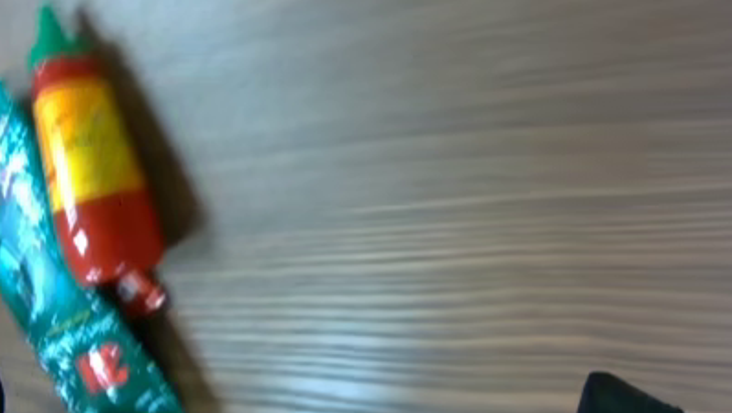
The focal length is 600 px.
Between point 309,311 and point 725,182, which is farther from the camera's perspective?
point 309,311

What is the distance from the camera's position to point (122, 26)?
36.2cm

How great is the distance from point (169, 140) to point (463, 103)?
0.187 meters

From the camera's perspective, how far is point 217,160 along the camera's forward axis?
1.184ft

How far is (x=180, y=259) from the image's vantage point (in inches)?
15.35

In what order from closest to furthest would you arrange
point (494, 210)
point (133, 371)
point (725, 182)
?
point (725, 182), point (494, 210), point (133, 371)

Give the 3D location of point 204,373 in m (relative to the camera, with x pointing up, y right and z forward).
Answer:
(-0.116, -0.113, 0.407)

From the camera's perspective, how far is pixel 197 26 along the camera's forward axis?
34.3cm

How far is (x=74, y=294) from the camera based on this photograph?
1.330ft

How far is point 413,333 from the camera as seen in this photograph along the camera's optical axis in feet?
1.120

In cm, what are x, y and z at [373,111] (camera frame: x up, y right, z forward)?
(5.1, 0.3, 31.8)

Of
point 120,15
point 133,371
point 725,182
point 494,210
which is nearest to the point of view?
point 725,182

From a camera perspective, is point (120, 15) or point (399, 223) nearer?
point (399, 223)

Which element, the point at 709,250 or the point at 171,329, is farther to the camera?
the point at 171,329

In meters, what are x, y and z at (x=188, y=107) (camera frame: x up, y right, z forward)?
(0.062, -0.111, 0.359)

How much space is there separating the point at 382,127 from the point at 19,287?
0.310 meters

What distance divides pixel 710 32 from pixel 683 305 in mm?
120

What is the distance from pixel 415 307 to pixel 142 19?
24.1cm

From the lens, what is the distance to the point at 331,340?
0.362m

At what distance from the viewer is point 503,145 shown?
11.80 inches

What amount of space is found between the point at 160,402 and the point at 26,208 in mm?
164

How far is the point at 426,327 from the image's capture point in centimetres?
33.8

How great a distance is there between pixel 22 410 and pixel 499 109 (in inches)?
18.73
